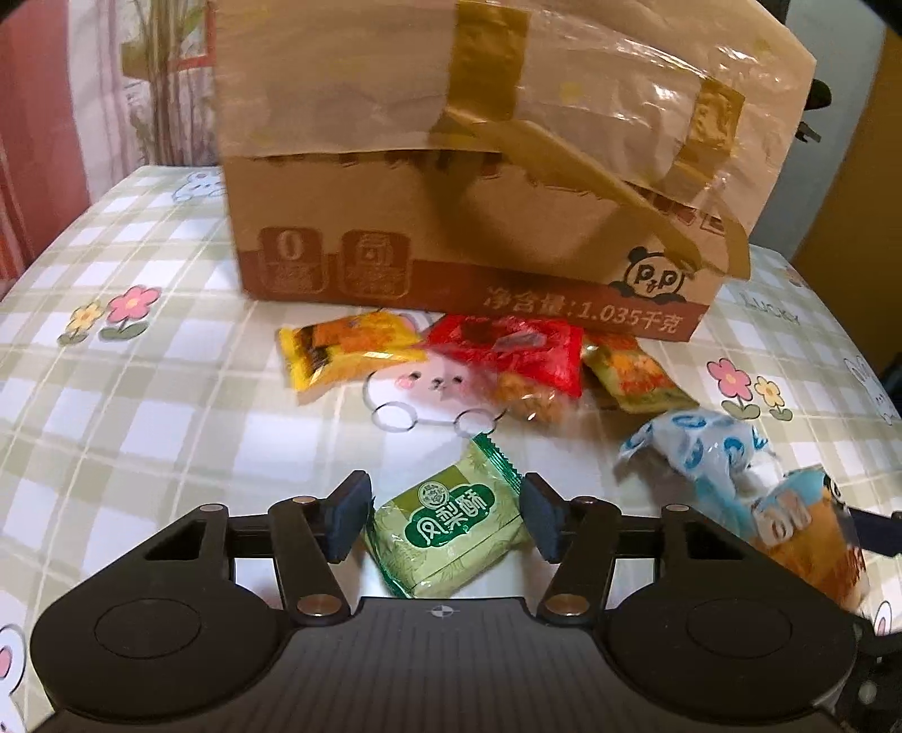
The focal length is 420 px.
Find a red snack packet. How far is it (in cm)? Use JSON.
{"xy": [540, 349], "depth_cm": 20.7}
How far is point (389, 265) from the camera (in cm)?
21.1
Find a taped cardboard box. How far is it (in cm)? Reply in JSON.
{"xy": [540, 107], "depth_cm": 14.5}
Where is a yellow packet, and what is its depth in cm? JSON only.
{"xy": [352, 347], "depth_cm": 19.6}
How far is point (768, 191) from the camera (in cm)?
16.2
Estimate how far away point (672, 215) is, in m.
0.181
